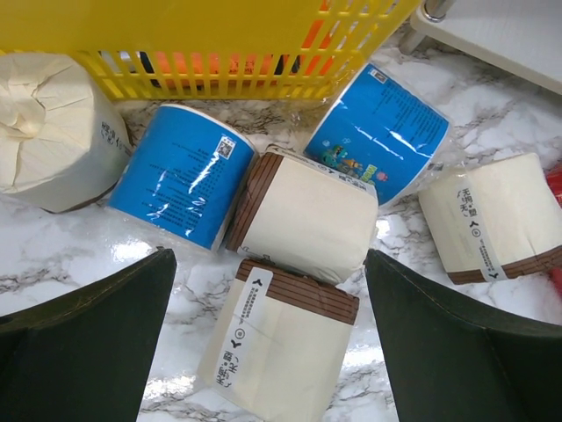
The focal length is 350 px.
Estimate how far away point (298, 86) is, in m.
0.38
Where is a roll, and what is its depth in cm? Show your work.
Pixel: (493, 214)
Opposite edges: (481, 166), (508, 277)
Span in the image = sqrt((508 - 481)^2 + (277 - 166)^2) = 114 px
Actual span: about 10.6 cm
Distance from the camera = focal length * actual span / span in the image = 350 * 10.6 / 114 = 32.5 cm
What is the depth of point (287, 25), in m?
0.26
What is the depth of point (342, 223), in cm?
28.1
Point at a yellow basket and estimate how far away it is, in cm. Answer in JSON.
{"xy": [169, 48], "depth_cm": 28.0}
